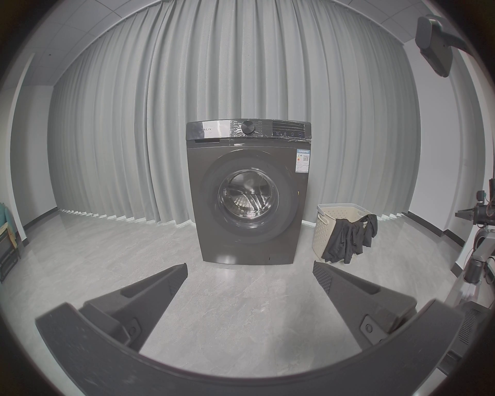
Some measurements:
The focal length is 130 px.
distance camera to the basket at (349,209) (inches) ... 35.5
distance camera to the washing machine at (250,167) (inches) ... 23.0
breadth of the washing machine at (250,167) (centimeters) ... 58.1
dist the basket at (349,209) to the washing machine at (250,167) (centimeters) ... 88.9
